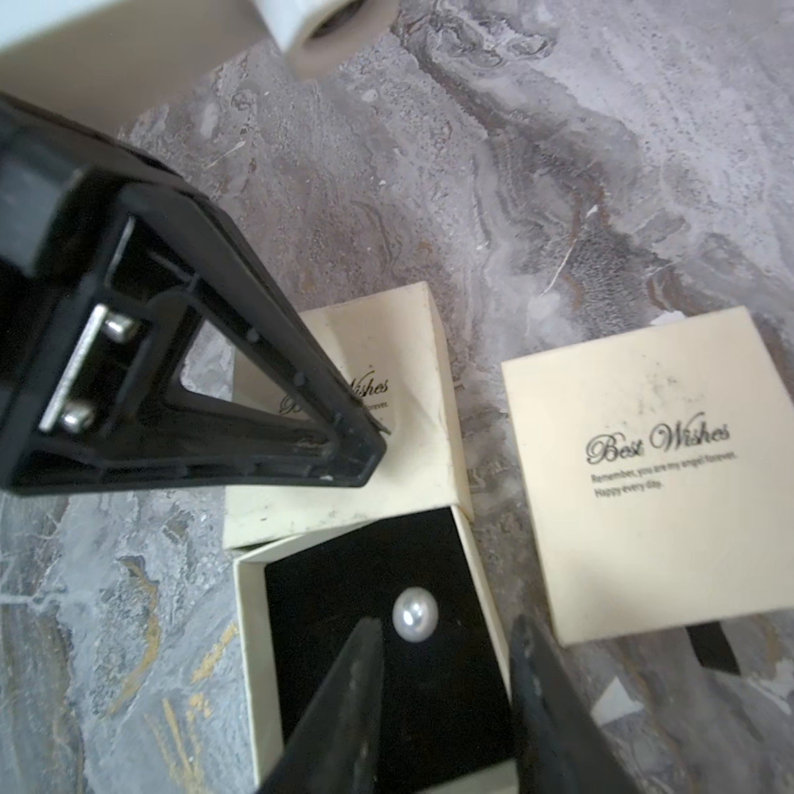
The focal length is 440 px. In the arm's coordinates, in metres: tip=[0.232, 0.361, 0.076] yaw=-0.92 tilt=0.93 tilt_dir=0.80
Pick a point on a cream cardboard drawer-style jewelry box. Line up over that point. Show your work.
Cream cardboard drawer-style jewelry box: pixel (336, 547)
Where the gripper would land: (478, 639)
Offset right in the picture ≈ -0.047 m
Offset up in the picture ≈ 0.026 m
Picture right, in the arm's axes = (cos(yaw), sin(yaw)) = (cos(-0.92), sin(-0.92)) = (0.606, -0.796)
Picture up, in the arm's axes = (-sin(yaw), cos(yaw)) = (0.796, 0.606)
Move = offset right × picture right + offset up × picture up = -0.047 × (0.606, -0.796) + 0.026 × (0.796, 0.606) = (-0.008, 0.053) m
New position = tip + move = (0.232, 0.361) + (-0.008, 0.053) = (0.224, 0.414) m
Distance to move = √((-0.008)² + 0.053²) = 0.054 m
Lined up already (within 0.02 m)? 0.054 ≥ 0.02, so no
